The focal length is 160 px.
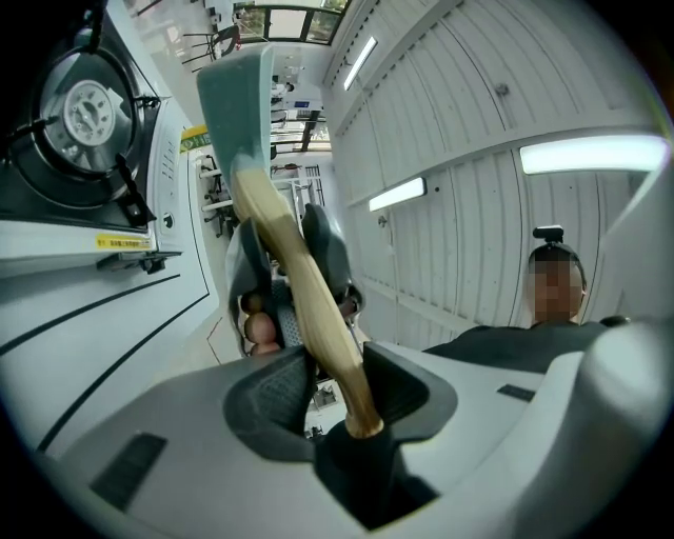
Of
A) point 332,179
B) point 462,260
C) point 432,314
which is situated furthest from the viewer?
point 332,179

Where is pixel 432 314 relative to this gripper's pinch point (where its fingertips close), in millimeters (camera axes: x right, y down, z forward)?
(1351, 620, 1930)

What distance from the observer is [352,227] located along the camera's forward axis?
397.9cm

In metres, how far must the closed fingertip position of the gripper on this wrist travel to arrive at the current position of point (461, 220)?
2.081

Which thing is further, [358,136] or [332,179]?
[332,179]

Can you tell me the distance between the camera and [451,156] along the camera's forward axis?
1206 millimetres

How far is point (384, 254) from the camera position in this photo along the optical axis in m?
3.072

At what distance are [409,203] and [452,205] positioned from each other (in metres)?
0.720

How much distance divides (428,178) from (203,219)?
3040mm

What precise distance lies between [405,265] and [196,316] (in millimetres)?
2756

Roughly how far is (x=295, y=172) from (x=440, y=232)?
3.798 m

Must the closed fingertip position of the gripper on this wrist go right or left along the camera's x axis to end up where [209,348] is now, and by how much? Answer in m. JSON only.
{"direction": "left", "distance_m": 1.321}

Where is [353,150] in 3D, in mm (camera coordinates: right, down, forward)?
(356, -2659, 3108)

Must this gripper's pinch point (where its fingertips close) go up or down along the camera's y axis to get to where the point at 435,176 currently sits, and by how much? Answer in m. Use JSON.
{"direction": "up", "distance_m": 1.197}

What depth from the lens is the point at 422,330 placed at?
2.466 m

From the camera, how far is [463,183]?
4.446ft

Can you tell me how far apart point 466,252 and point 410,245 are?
92.7 cm

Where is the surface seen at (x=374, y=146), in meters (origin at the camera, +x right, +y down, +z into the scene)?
(0.675, -2.217, 2.471)

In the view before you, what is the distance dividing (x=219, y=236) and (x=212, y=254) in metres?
0.432

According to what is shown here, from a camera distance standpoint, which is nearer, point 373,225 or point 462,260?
point 462,260

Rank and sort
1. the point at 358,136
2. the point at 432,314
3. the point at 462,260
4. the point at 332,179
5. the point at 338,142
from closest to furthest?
the point at 462,260, the point at 432,314, the point at 358,136, the point at 338,142, the point at 332,179

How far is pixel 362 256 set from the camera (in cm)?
392.5

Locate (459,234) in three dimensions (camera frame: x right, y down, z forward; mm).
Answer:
(1435, -392, 1584)

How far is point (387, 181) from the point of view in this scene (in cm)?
231.9

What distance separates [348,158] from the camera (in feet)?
11.129

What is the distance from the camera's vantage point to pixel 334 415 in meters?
3.590

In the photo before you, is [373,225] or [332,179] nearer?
[373,225]
